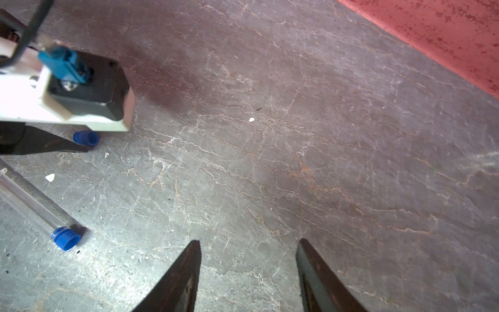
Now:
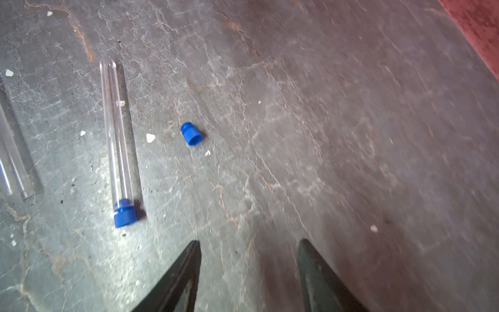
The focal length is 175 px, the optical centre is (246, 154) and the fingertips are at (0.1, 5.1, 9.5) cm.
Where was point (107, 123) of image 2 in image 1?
[1, 193]
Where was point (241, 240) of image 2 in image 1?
[168, 190]
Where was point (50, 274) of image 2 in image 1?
out of view
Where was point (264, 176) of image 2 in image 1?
[160, 140]
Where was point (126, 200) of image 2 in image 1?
[59, 228]
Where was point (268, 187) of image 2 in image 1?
[167, 145]
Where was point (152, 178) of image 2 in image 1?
[73, 202]
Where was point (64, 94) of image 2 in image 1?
out of view
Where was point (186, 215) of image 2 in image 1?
[118, 204]
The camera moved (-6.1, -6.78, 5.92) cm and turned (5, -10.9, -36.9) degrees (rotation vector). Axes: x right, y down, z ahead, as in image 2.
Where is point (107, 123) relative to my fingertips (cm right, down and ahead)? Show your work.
Match in image 1: (1, 193)
Lens distortion: small, but non-square pixels can throw off triangulation
Estimated depth: about 17.0 cm
Right of the camera: about -13.5 cm
Down from the camera: about -2.8 cm
From the fingertips = (right, down, depth) - fingertips = (-13.5, -2.8, 17.0) - (0.1, 5.1, 9.5) = (-13.6, -7.9, 7.5) cm
Between the fingers? no
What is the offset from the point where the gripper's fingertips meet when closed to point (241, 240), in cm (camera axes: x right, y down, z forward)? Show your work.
Match in image 1: (168, 190)
Lens distortion: small
Corrected for the turn = (168, 190) rotated by (-5, 10.9, 36.9) degrees = (193, 161)
Shift in y = 161 - 240 = -79 px
Pixels from centre = 161 - 154 = 7 px
Depth = (focal length * move down - pixels from centre * move ahead) / shift = (175 * (-6.78) - 7 * 5.92) / (-79) = (-1186.5 - 41.44) / (-79) = -1227.94 / (-79) = 15.5 cm
Right of the camera: about -0.5 cm
Down from the camera: about 7.2 cm
From the fingertips = (right, down, depth) - fingertips = (-0.5, 7.2, 15.5) - (0.1, 5.1, 9.5) = (-0.6, 2.1, 6.0) cm
Between the fingers? no
